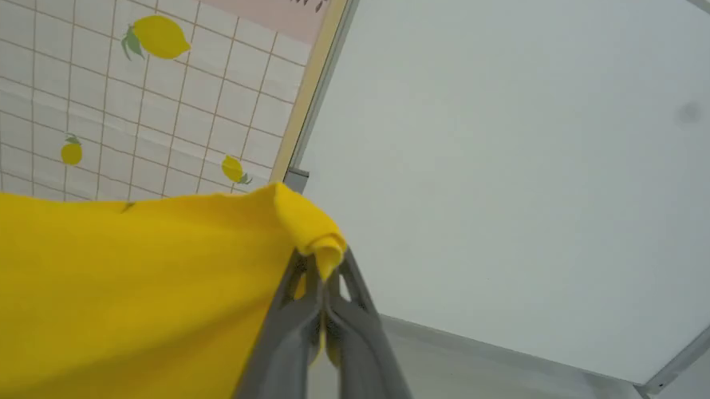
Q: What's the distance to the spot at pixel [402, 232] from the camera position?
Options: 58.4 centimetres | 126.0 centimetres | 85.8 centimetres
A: 85.8 centimetres
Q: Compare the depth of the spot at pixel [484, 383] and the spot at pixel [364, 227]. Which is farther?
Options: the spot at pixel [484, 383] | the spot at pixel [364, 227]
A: the spot at pixel [484, 383]
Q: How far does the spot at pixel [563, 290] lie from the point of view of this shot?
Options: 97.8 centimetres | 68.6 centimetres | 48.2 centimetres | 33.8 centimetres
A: 97.8 centimetres
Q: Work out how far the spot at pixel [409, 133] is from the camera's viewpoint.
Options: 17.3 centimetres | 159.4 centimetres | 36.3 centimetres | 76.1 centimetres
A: 76.1 centimetres
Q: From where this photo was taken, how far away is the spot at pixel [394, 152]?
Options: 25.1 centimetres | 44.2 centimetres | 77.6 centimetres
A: 77.6 centimetres
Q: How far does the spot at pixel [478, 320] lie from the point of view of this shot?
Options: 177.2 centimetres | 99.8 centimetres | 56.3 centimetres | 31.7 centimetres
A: 99.8 centimetres
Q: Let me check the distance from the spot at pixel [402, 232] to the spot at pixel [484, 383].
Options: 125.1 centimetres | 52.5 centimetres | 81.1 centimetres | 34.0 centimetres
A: 52.5 centimetres
